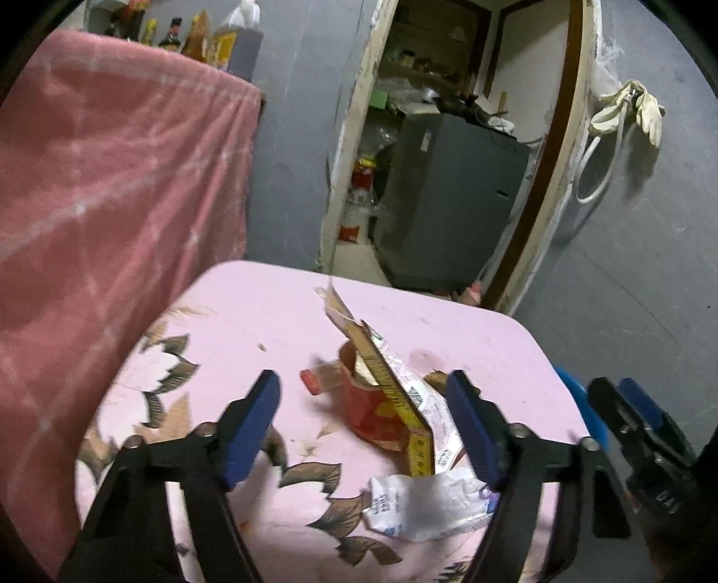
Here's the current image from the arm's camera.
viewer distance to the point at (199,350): 19.6 cm
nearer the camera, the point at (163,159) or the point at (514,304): the point at (163,159)
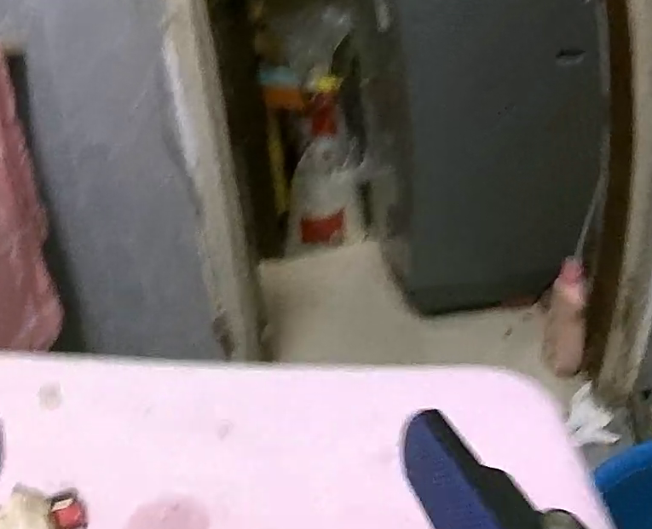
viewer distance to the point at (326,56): 173.2 cm
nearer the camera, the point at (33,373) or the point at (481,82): the point at (33,373)
